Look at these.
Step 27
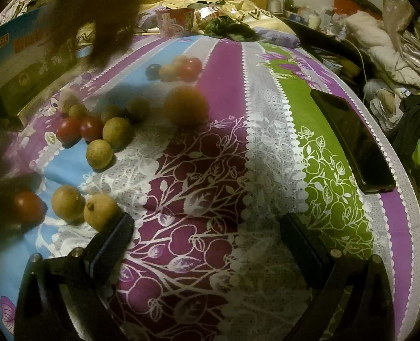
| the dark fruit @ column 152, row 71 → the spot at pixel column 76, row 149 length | 6.5 inches. |
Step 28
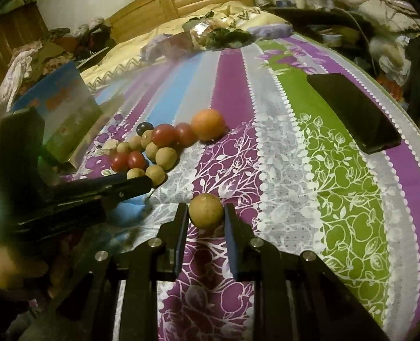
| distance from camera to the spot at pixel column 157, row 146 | 8.1 inches. |
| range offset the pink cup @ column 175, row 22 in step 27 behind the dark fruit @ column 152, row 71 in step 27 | 6.1 inches. |
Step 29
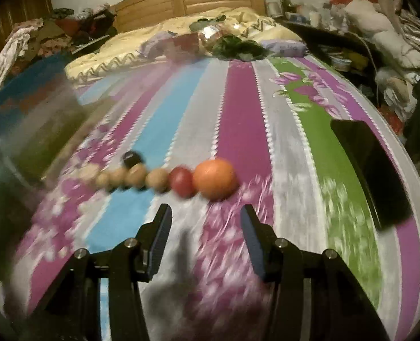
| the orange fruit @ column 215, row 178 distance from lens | 5.9 inches. |
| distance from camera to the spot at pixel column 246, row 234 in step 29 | 4.0 inches. |
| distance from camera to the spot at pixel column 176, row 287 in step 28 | 4.4 inches. |
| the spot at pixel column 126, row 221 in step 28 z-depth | 6.7 inches. |
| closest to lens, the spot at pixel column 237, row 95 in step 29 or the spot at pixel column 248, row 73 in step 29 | The spot at pixel column 237, row 95 in step 29. |
